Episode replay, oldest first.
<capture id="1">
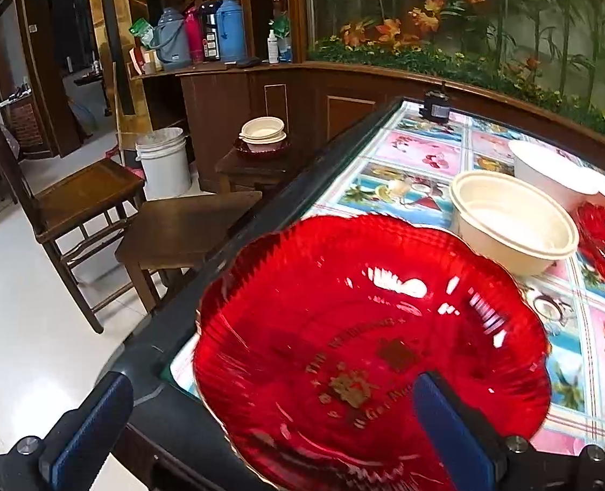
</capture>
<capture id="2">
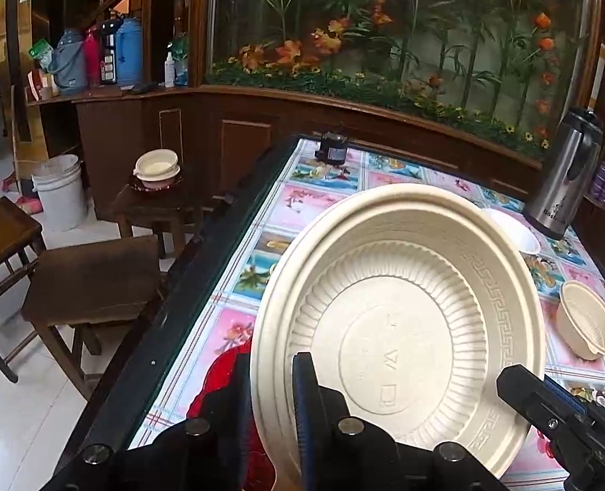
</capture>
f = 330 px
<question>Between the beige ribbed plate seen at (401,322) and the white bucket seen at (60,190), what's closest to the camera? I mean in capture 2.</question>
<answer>The beige ribbed plate</answer>
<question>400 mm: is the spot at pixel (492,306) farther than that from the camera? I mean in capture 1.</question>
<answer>No</answer>
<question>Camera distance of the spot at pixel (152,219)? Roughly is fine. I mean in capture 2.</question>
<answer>979 mm</answer>
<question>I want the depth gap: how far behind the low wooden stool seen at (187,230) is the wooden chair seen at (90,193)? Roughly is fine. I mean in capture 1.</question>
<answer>173 mm</answer>
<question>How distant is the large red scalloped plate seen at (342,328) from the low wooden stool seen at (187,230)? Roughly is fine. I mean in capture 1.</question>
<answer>654 mm</answer>
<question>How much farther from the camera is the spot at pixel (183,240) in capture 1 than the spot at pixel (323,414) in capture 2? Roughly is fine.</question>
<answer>678 mm</answer>
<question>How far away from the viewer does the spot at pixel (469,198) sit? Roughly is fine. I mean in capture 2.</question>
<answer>664 mm</answer>
